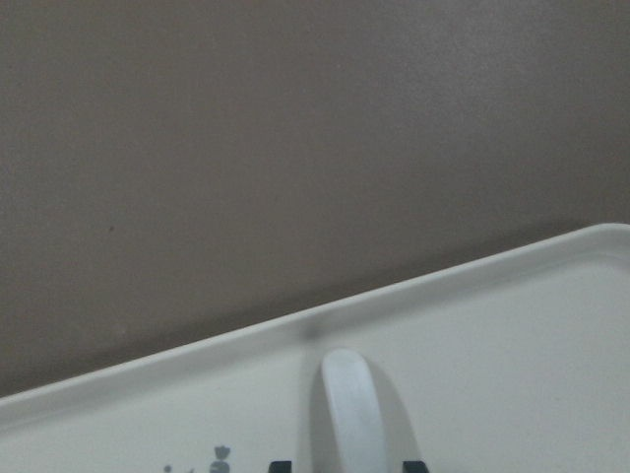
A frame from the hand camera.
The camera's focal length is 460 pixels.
the spot at pixel <536, 434> camera range: 169 millimeters.
the spot at pixel <122, 279> camera depth: 181 millimeters.
depth reading for the spot at pixel <204, 164>: 195 millimeters.
the spot at pixel <325, 255> range from camera: 186 millimeters.
straight-line distance the spot at pixel <122, 279> to the spot at pixel <232, 397>: 63 millimeters.
sensor-to-spot at pixel <340, 134> distance: 200 millimeters.
the spot at pixel <204, 164> to the spot at pixel <325, 255> straight line: 65 millimeters.
the spot at pixel <560, 119> depth estimate: 205 millimeters.
